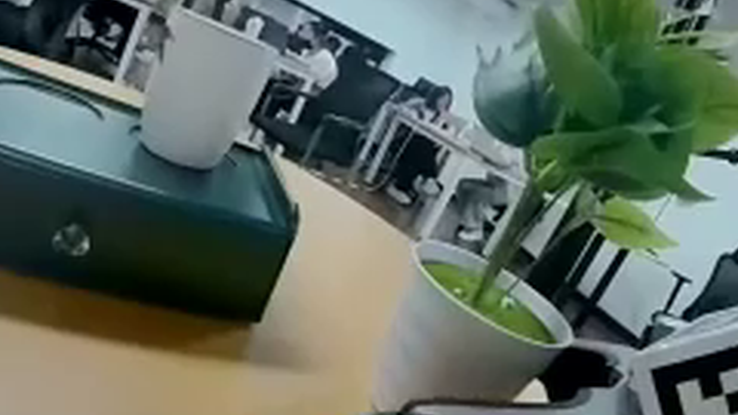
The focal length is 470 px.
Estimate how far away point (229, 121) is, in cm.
28.9
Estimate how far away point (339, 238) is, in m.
0.52
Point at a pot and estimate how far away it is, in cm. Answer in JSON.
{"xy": [475, 330], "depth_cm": 22.4}
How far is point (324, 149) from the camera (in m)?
2.44
